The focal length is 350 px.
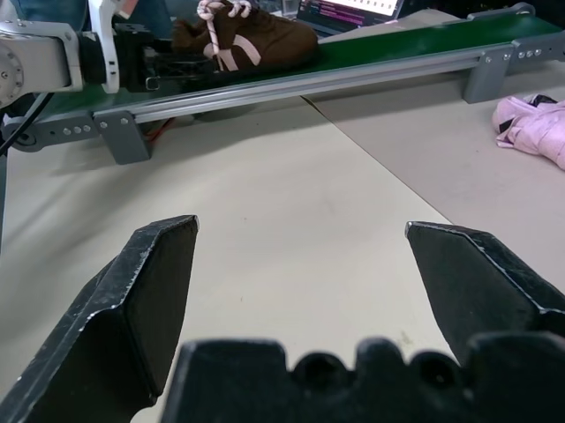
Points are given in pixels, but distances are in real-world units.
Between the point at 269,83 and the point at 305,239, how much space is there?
17.2cm

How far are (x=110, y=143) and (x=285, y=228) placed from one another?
0.227 meters

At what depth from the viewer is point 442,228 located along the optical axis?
0.086 m

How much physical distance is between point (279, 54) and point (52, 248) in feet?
1.046

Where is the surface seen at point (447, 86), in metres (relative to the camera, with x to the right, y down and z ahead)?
(0.241, -0.178, 0.497)

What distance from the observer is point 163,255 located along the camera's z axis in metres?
0.075

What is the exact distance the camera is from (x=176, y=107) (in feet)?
1.227

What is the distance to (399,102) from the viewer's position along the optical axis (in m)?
0.480

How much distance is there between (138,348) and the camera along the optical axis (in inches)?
2.43

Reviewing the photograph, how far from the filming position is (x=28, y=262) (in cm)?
34.2

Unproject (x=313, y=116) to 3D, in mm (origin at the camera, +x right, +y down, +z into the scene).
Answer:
(48, -128, 476)

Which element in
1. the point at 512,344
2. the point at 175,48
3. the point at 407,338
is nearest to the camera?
the point at 512,344

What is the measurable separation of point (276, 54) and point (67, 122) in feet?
0.779

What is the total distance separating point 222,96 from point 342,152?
152mm

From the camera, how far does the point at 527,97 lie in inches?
17.13

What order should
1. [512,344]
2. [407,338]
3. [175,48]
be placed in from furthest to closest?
[175,48] → [407,338] → [512,344]

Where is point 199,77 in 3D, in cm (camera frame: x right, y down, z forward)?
(-8.7, -14.6, 38.2)

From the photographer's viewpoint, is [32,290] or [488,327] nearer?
[488,327]

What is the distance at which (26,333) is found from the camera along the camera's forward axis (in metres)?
0.285

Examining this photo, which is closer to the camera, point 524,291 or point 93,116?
point 524,291

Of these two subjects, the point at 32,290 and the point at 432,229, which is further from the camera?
the point at 32,290

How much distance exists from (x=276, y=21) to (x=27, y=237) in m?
0.360

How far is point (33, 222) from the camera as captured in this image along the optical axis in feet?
1.265
